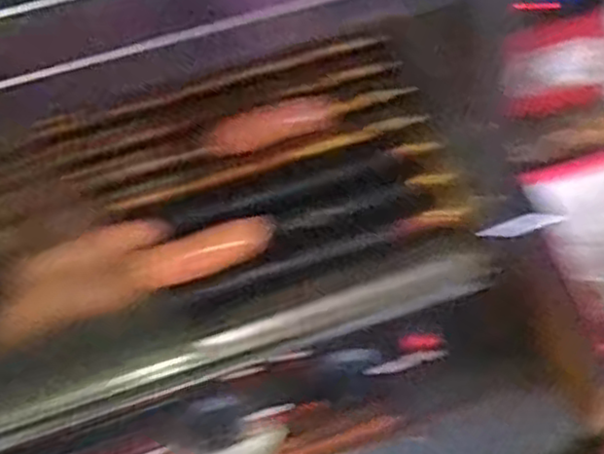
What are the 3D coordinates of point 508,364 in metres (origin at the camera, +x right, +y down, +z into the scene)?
(0.209, 0.140, 0.721)

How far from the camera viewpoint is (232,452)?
68.6 centimetres

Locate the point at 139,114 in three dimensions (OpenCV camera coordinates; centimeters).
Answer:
(-13.4, -9.4, 69.1)

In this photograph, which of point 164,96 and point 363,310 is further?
point 164,96

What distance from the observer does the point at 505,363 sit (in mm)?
720

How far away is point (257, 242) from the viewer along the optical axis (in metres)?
0.598

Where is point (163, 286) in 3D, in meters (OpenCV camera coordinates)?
(-0.102, 0.048, 0.598)

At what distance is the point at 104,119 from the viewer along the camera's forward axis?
2.245ft

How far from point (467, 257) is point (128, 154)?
0.307 meters

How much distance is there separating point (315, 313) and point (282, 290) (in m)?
0.061

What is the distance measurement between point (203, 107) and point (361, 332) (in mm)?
241

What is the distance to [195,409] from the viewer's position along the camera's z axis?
63.7 centimetres

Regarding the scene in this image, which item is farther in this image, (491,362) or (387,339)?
(491,362)

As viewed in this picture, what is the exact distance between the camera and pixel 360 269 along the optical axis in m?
0.627

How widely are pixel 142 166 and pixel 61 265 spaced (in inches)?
5.37

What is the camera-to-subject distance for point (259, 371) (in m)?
0.612

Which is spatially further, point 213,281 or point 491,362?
point 491,362

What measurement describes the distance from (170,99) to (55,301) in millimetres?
210

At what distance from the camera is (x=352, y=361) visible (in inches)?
25.31

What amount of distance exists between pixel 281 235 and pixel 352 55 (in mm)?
200

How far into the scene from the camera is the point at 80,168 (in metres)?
0.687
